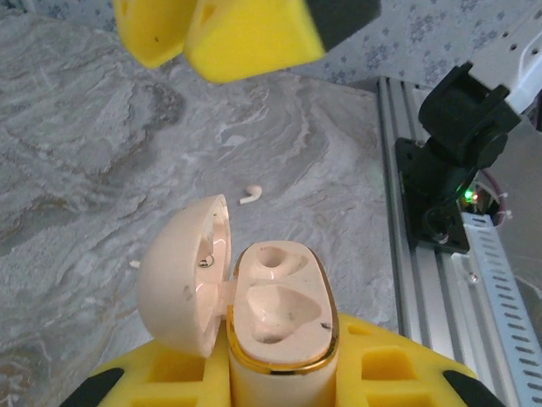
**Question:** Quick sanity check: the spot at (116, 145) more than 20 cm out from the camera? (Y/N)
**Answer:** Y

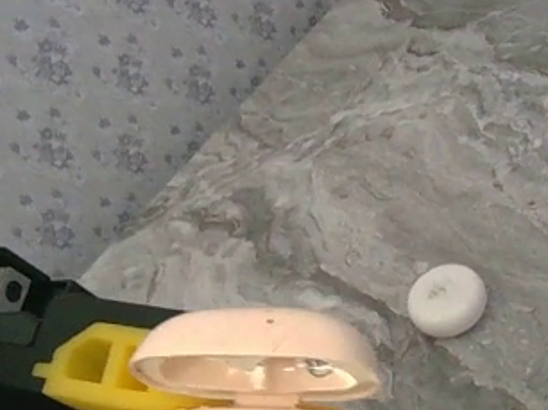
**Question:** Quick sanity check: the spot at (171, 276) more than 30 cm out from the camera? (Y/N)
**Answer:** Y

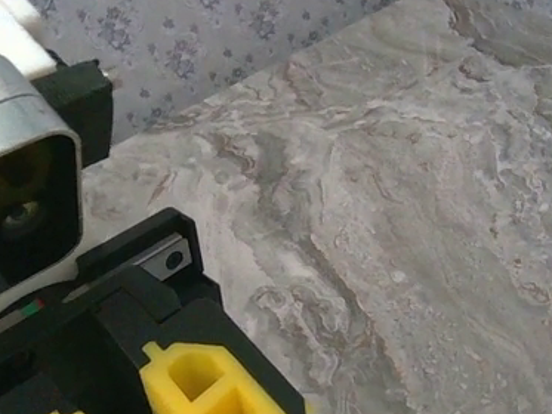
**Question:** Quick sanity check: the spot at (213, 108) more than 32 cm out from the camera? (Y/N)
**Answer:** Y

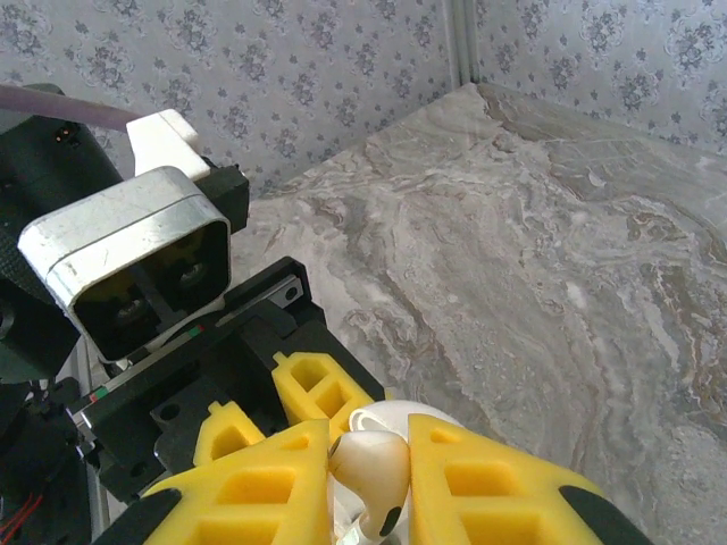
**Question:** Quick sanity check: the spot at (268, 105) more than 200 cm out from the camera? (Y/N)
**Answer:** N

